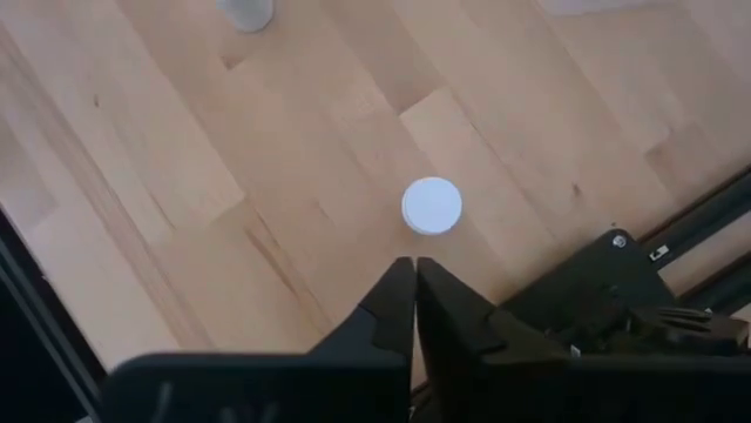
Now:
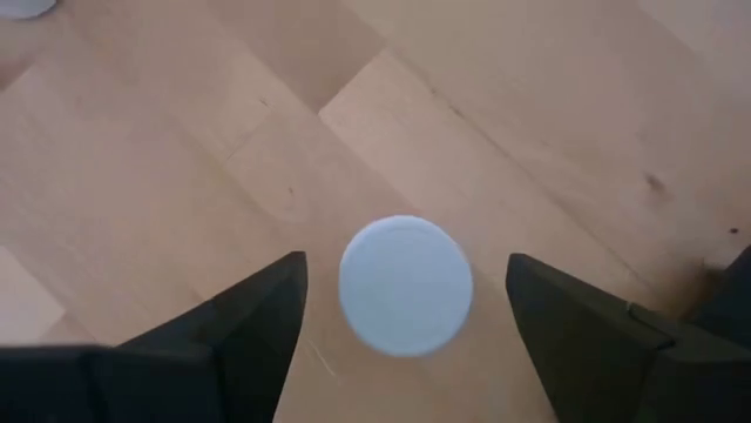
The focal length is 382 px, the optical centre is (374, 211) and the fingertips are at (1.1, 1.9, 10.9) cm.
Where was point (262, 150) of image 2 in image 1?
[365, 130]
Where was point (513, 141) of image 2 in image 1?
[504, 151]
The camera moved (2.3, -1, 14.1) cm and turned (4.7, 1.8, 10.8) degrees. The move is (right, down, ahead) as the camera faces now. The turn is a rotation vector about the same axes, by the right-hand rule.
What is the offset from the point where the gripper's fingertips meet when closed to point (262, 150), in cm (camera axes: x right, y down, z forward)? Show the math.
Same point in image 1: (365, 130)
Lens distortion: small
With the camera's turn undone = (365, 130) rotated by (-4.7, -1.8, -10.8) degrees = (341, 166)
Disparity in x = 341 - 262 = 79 px
Pixels from centre = 341 - 374 = -33 px
Depth = (focal length · move right - pixels from centre · move ahead) / disparity = (382 · 2.3 - (-33) · 14.1) / 79 = (878.6 - (-465.3)) / 79 = 1343.9 / 79 = 17.0 cm
Right of the camera = (x - centre x) · depth / focal length = (262 - 374) · 17.0 / 382 = -5.0 cm
Down from the camera = (y - centre y) · depth / focal length = (150 - 211) · 17.0 / 382 = -2.7 cm
Offset = (right, down, depth) - fingertips = (-5.0, -2.7, 17.0) - (1.1, 1.9, 10.9) = (-6.1, -4.6, 6.1) cm
Is that point where the fingertips would close? no
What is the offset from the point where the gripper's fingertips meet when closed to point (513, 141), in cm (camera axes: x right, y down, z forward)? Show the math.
Same point in image 1: (504, 151)
Lens distortion: small
With the camera's turn undone = (504, 151) rotated by (-4.7, -1.8, -10.8) degrees = (479, 161)
Disparity in x = 479 - 513 = -34 px
Pixels from centre = 479 - 374 = 105 px
Depth = (focal length · move right - pixels from centre · move ahead) / disparity = (382 · 2.3 - 105 · 14.1) / (-34) = (878.6 - 1480.5) / (-34) = -601.9 / (-34) = 17.7 cm
Right of the camera = (x - centre x) · depth / focal length = (513 - 374) · 17.7 / 382 = 6.4 cm
Down from the camera = (y - centre y) · depth / focal length = (141 - 211) · 17.7 / 382 = -3.2 cm
Offset = (right, down, depth) - fingertips = (6.4, -3.2, 17.7) - (1.1, 1.9, 10.9) = (5.3, -5.1, 6.8) cm
Is that point where the fingertips would close? no
